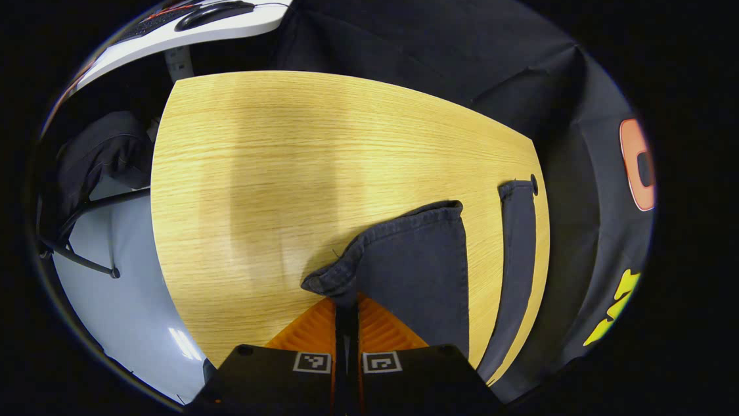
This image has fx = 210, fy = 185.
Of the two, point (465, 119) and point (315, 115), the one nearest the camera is point (315, 115).
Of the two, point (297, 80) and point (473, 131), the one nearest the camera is point (297, 80).
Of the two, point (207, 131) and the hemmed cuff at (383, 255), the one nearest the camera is point (207, 131).
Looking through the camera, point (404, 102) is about 208 millimeters away.
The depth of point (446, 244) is 203 millimeters.
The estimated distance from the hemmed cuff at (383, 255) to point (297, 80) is 191 millimeters.
